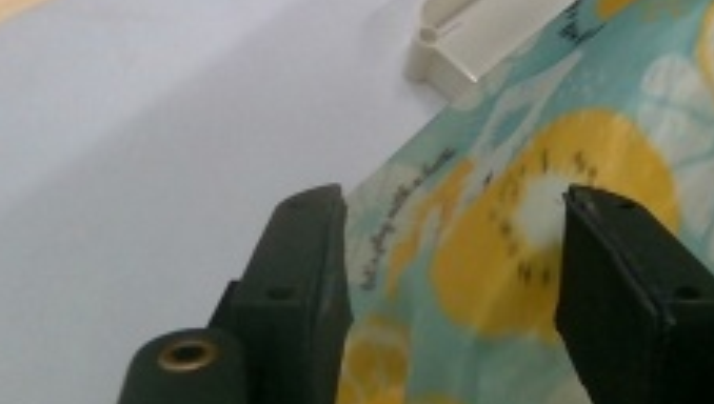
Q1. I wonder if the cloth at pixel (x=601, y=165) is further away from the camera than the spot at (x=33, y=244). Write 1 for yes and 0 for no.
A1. 0

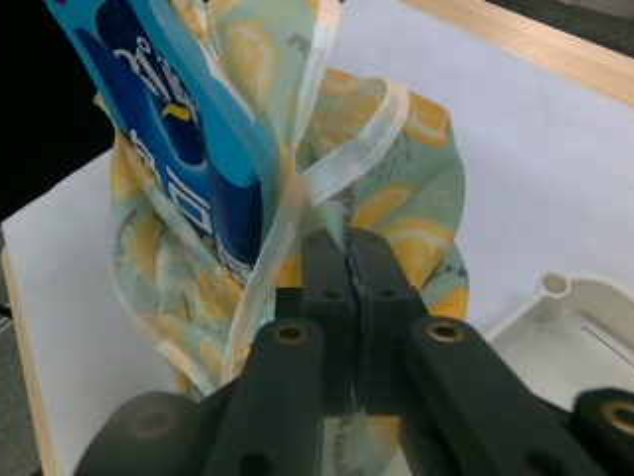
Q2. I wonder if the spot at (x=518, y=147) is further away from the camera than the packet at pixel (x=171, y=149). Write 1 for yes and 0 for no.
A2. 1

